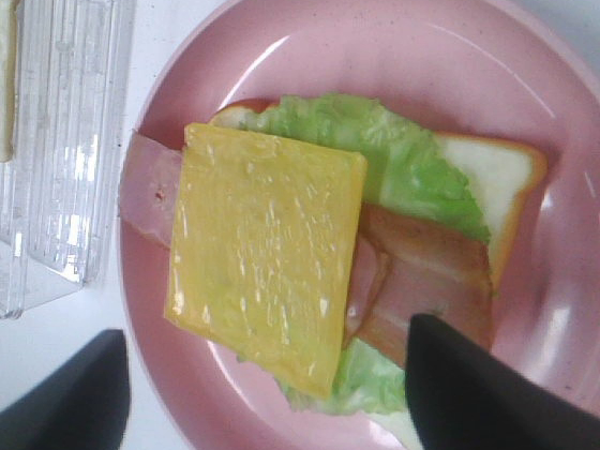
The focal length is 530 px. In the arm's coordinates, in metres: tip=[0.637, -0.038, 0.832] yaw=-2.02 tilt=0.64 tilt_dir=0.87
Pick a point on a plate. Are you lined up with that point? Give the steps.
Plate: at (453, 58)
Where the gripper would land if it went straight down: (375, 281)
Offset right in the image ≈ 0.011 m
Offset up in the image ≈ 0.071 m
Image right, in the arm's axes = (cos(yaw), sin(yaw)) = (cos(-2.02), sin(-2.02)) = (-0.434, -0.901)
Image up, in the arm's axes = (-sin(yaw), cos(yaw)) = (0.901, -0.434)
Move = offset right × image right + offset up × image up = 0.011 × (-0.434, -0.901) + 0.071 × (0.901, -0.434) = (0.059, -0.041) m
Goal = tip + move = (0.637, -0.038) + (0.059, -0.041) = (0.696, -0.079) m
Length of the move = √(0.059² + (-0.041)²) = 0.072 m
Lined up (within 0.02 m)? 0.072 ≥ 0.02, so no
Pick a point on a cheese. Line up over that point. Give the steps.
Cheese: at (268, 214)
Where the gripper would land if it went straight down: (375, 281)
Offset right in the image ≈ -0.040 m
Offset up in the image ≈ 0.018 m
Image right, in the arm's axes = (cos(yaw), sin(yaw)) = (cos(-2.02), sin(-2.02)) = (-0.434, -0.901)
Image up, in the arm's axes = (-sin(yaw), cos(yaw)) = (0.901, -0.434)
Move = offset right × image right + offset up × image up = -0.040 × (-0.434, -0.901) + 0.018 × (0.901, -0.434) = (0.034, 0.028) m
Goal = tip + move = (0.637, -0.038) + (0.034, 0.028) = (0.671, -0.010) m
Length of the move = √(0.034² + 0.028²) = 0.044 m
Already lined up (within 0.02 m)? 0.044 ≥ 0.02, so no
